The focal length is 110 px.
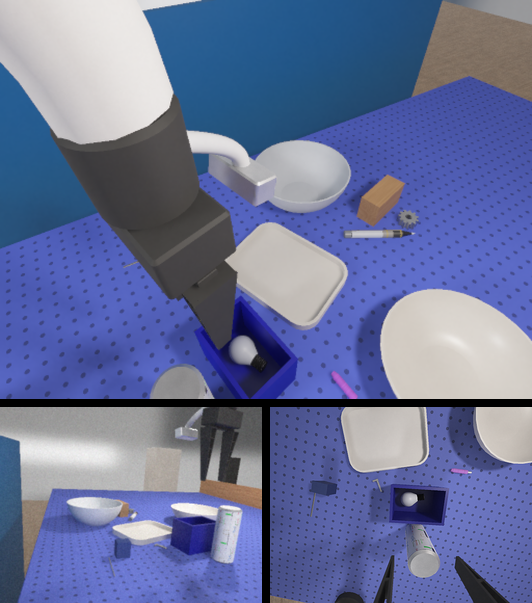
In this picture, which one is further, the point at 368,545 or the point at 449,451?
the point at 368,545

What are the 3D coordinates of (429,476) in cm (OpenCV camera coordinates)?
(7.3, -7.3, 28.1)

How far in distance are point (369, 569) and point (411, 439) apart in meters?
0.376

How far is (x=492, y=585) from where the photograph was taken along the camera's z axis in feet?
1.135

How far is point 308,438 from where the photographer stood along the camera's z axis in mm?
265

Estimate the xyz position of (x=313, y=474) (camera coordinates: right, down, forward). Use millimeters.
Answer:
(-221, -76, 281)

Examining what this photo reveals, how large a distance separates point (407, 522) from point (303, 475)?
28.6cm

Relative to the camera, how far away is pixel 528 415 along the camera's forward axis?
0.249m

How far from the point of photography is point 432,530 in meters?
0.310

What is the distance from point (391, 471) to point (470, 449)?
197 mm

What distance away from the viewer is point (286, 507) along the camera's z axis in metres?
0.298

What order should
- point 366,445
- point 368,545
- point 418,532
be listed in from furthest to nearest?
point 368,545, point 366,445, point 418,532

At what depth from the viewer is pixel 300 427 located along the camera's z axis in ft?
0.853

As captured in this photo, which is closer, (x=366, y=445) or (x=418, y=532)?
(x=418, y=532)

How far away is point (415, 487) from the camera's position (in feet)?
0.686

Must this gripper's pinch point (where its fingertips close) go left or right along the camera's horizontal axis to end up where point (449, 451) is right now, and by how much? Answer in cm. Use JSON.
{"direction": "right", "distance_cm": 9.4}

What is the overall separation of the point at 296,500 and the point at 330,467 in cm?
13.0

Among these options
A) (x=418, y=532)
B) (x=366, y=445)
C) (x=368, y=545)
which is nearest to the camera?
(x=418, y=532)

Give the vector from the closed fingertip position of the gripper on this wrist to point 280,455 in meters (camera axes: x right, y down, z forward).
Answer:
(-0.318, -0.177, 0.159)

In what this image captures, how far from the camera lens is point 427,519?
24.2cm

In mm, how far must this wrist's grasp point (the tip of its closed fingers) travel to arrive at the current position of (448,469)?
239

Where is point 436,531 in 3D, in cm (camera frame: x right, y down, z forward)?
(9.9, 7.5, 31.1)

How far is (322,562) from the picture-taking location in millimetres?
331

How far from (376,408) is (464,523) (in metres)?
0.356

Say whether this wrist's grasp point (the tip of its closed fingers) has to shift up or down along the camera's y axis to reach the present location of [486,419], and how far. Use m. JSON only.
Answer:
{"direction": "up", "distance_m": 0.250}

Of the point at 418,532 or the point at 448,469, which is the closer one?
the point at 418,532

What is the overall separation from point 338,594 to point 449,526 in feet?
1.322
